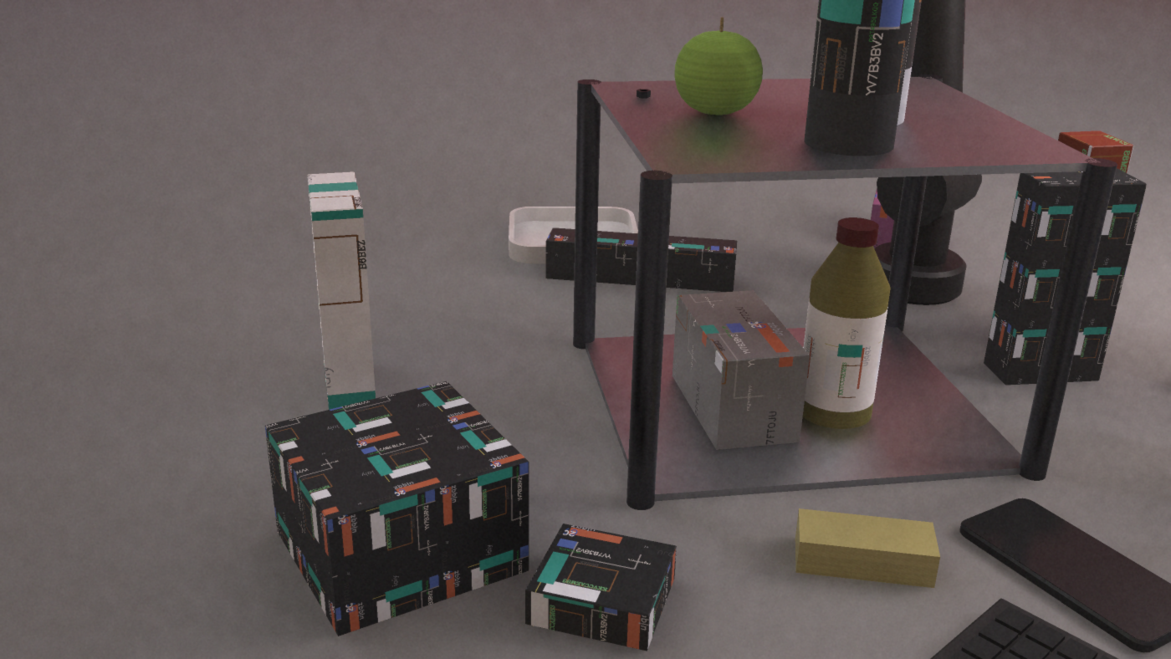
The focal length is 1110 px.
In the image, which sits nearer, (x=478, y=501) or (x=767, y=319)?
(x=478, y=501)

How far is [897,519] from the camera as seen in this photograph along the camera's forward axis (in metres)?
0.73

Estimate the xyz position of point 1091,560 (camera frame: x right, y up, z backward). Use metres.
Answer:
(0.327, -0.150, -0.721)

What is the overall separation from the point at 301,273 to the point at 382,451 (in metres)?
0.52

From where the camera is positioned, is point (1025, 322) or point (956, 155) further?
point (1025, 322)

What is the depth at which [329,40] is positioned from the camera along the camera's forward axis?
90.31 inches

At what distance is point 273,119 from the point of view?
1.72 meters

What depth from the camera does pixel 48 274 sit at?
1.14 metres

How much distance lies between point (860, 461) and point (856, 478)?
2.6 cm

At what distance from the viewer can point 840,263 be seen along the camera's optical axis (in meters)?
0.83

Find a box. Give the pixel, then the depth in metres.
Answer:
(398, 503), 0.638 metres

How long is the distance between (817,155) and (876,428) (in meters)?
0.25

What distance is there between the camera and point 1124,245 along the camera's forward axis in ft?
3.00

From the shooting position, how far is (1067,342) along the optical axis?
77.4cm

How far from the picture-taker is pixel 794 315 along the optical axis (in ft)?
3.56

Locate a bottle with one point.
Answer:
(846, 329)

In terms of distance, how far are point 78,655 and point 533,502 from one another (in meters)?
0.30

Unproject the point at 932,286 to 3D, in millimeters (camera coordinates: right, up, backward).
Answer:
(343, 43, -1101)

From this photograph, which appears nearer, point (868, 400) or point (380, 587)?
point (380, 587)
